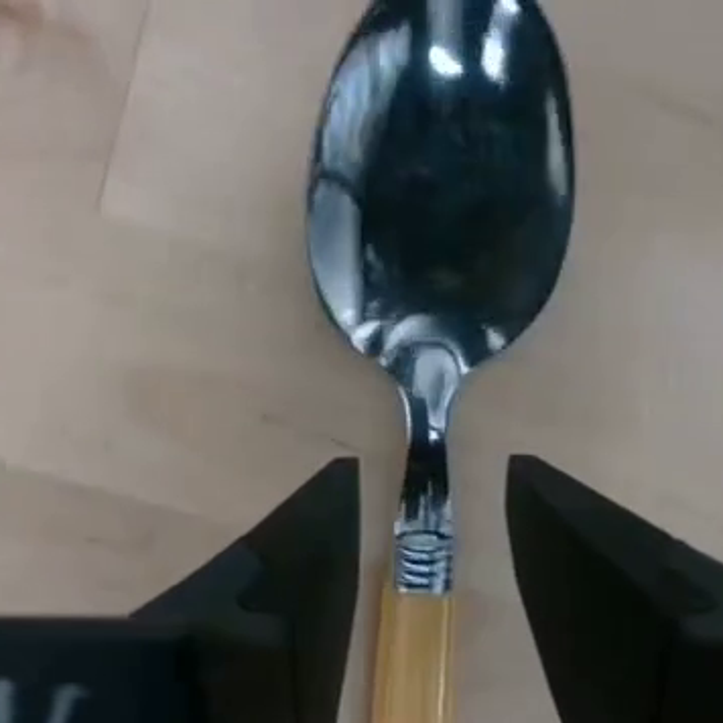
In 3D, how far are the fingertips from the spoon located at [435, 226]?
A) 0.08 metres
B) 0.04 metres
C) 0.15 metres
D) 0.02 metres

B)

